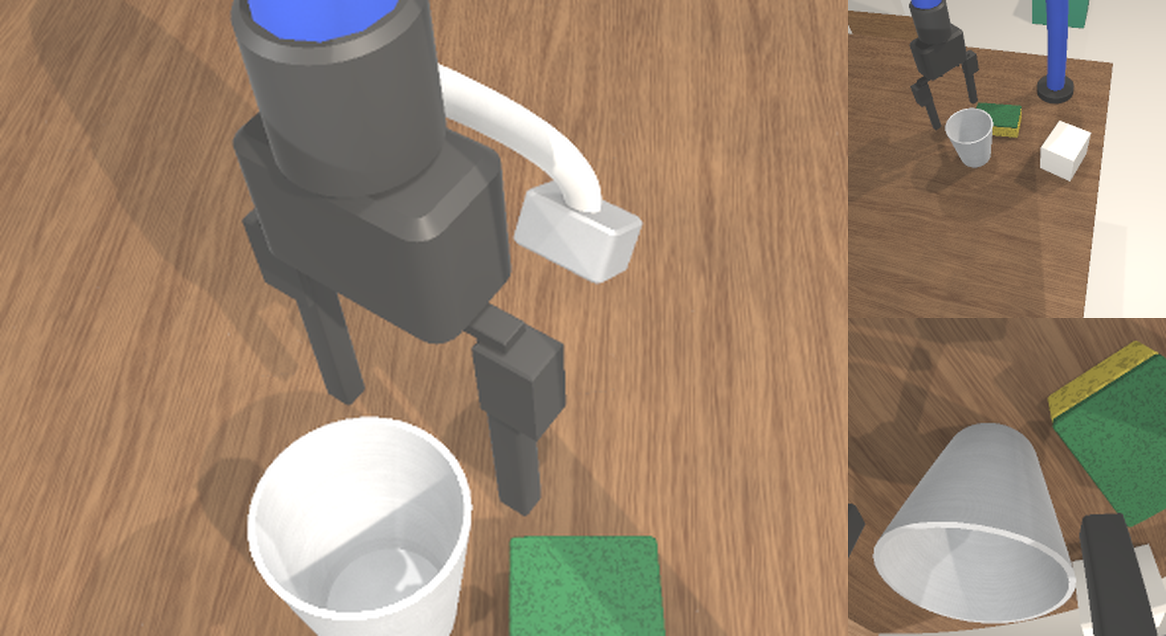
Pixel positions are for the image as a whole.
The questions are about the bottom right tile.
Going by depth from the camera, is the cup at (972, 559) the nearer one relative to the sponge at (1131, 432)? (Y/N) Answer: N
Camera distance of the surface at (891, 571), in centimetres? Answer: 12.7
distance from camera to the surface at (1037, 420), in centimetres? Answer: 17.0
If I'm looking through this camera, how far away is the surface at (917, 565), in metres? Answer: 0.147
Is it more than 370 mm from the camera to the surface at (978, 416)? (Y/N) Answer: N
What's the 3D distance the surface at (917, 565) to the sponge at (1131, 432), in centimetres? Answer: 13.6
